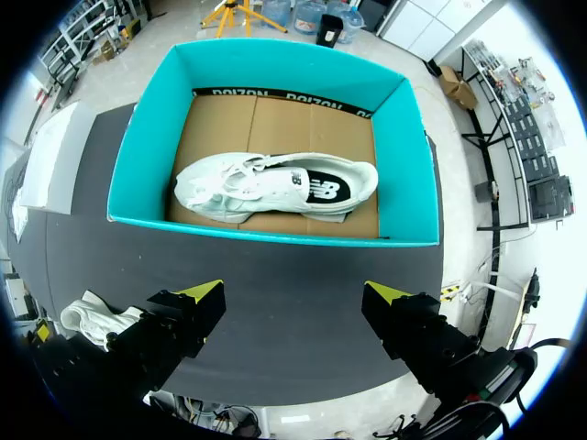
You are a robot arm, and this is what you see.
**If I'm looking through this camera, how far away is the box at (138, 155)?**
7.3 inches

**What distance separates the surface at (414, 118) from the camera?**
9.3 inches

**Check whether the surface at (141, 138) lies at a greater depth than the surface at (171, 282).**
No

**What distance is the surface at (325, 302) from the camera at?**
12.8 inches

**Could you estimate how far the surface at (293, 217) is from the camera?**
12.7 inches

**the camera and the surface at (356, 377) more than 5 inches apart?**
Yes

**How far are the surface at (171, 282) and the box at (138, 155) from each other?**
8.8 inches

